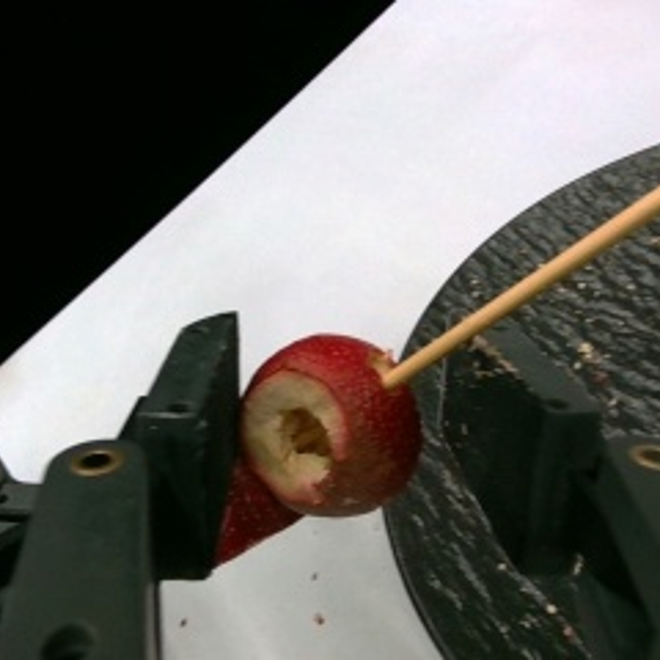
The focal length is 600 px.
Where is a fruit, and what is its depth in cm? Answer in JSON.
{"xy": [334, 438], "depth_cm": 8.7}
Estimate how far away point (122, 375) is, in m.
0.365
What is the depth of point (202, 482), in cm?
7.6
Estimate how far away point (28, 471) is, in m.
0.350
